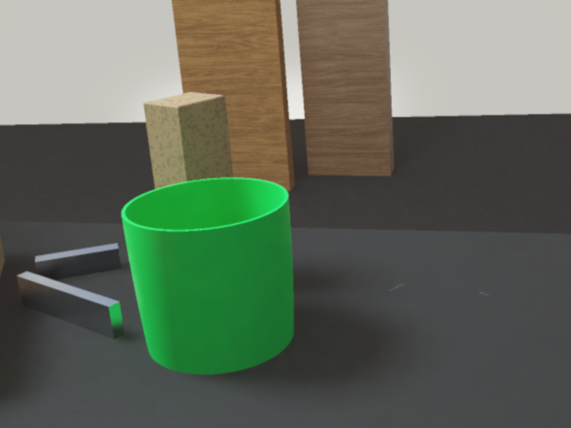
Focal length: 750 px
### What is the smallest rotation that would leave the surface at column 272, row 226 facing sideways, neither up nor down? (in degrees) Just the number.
0

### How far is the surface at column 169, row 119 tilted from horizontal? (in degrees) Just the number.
90

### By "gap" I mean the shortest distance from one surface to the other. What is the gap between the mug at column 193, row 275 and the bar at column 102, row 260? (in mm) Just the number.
73

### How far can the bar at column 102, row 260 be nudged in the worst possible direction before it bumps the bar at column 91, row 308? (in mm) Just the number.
34

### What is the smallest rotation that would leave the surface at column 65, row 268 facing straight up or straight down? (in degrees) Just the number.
90

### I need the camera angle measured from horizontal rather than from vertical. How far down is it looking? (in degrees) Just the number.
19

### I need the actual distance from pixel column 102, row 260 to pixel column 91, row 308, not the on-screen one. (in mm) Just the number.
107

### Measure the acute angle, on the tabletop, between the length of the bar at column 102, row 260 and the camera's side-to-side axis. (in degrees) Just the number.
15

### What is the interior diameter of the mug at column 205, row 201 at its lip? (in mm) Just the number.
96

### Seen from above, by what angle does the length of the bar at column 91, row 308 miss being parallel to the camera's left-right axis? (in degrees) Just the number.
38

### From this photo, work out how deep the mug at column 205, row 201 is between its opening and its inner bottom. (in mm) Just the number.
87

